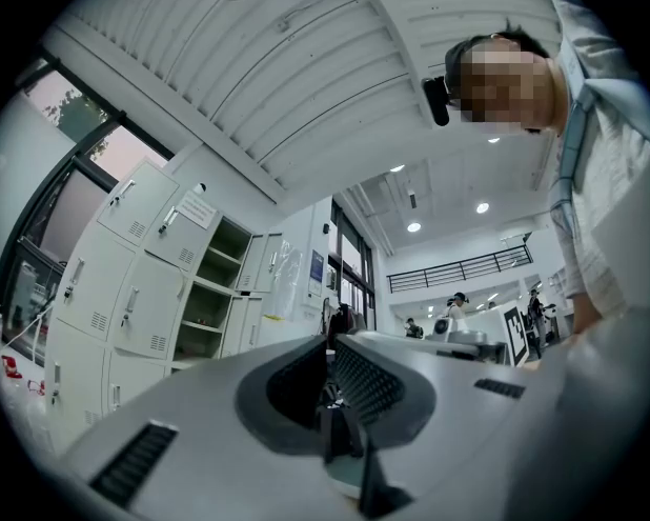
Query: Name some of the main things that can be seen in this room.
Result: Lockers, windows, ceiling lights, a railing, people
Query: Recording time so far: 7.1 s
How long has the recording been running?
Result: 7.1 s
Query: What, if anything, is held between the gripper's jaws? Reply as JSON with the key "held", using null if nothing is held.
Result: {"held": null}
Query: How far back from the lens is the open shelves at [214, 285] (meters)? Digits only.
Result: 0.78
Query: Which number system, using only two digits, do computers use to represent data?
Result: Binary
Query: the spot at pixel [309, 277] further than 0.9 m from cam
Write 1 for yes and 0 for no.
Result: 1
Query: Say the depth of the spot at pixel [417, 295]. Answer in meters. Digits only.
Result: 5.38
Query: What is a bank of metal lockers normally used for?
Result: Storing belongings securely
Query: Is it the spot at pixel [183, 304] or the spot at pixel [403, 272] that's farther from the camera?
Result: spot at pixel [403, 272]
